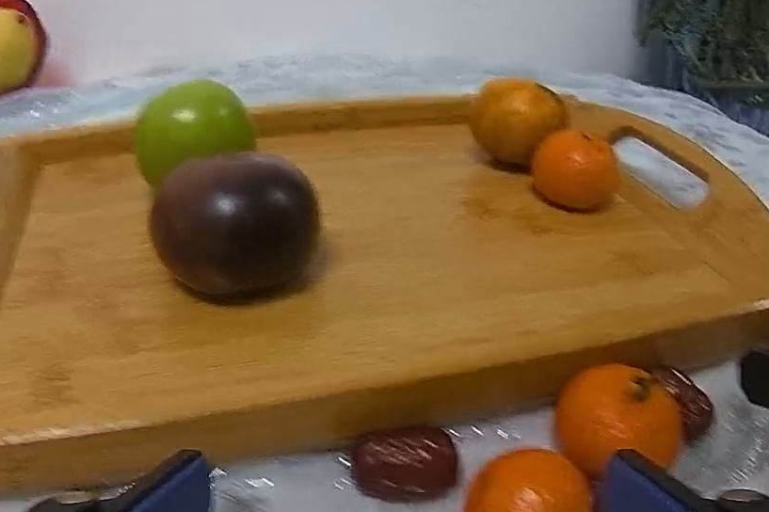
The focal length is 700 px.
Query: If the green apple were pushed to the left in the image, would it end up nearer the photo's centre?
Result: No
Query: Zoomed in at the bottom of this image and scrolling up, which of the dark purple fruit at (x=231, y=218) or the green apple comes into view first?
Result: The dark purple fruit
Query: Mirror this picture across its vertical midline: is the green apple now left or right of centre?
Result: Right
